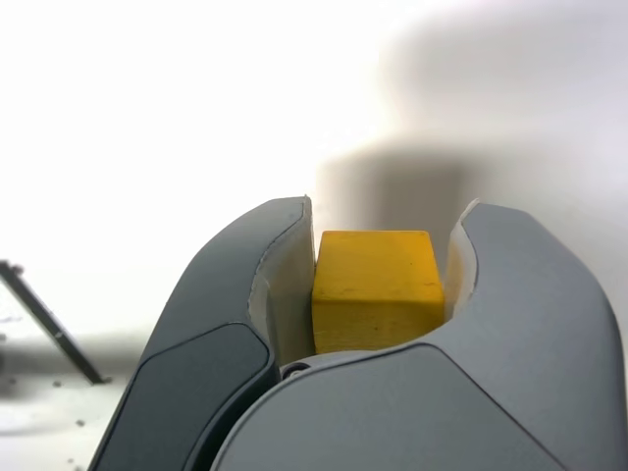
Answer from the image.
**Can you tell how far the surface at (72,93) is from the camera? Answer in inches.**
8.5

**Of the surface at (93,275) and the surface at (435,89), which lies nearer to the camera?**
surface at (435,89)

**Next, the distance between the surface at (332,97) and the surface at (266,152). Answer in inches.**
1.9

**Work out which of the surface at (117,336) and the surface at (55,75) is closer to the camera.**
surface at (55,75)

**Taking depth into account, what's the distance between the surface at (435,89) and the surface at (55,75)? Answer in inches.**
8.1

**Work out how far the surface at (93,275) is from the surface at (117,336). Answer in inches.**
2.6

**How far does the surface at (332,97) lie from the point of view of this shot? Answer in inches.**
7.8

